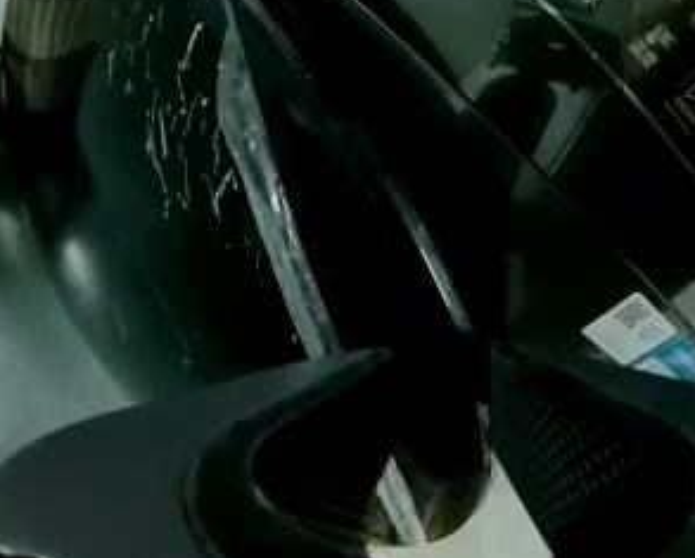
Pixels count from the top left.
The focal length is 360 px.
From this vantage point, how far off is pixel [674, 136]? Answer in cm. Roughly 8.3 cm.
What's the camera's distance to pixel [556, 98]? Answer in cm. It's roughly 9.5 cm from the lens.
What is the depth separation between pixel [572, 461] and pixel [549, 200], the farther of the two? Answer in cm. Looks like 5.0 cm.
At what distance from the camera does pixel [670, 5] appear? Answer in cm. It's roughly 5.9 cm from the lens.
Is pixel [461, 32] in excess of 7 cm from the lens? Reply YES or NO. YES
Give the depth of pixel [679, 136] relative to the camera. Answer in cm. I'd estimate 8.2 cm.
